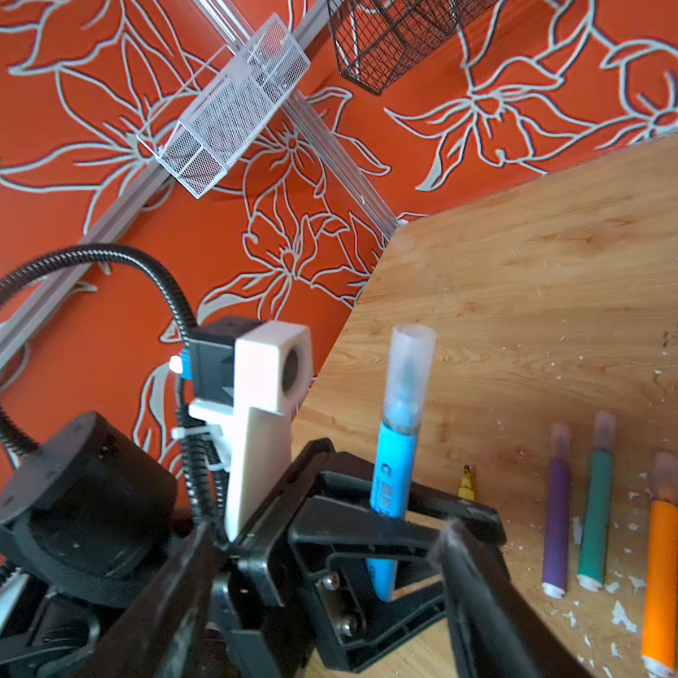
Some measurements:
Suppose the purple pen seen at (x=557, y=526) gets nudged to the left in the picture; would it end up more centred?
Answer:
yes
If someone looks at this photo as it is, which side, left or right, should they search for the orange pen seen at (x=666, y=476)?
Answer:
right
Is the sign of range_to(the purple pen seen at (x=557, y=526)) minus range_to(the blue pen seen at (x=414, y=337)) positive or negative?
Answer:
positive
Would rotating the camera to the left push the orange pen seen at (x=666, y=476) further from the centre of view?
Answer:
yes
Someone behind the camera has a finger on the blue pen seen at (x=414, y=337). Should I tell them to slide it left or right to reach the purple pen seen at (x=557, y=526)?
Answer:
right
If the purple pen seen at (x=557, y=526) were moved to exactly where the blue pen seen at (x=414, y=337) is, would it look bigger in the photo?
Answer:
yes
